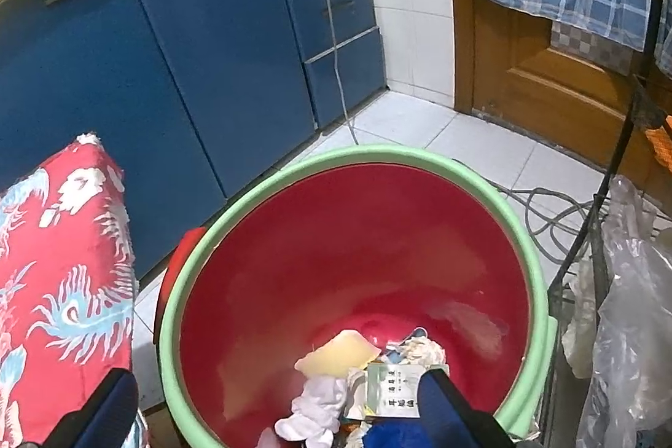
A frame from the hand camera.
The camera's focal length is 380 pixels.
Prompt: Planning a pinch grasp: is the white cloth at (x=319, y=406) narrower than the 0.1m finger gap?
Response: yep

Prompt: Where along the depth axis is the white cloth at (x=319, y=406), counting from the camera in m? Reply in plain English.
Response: 0.333m from the camera.

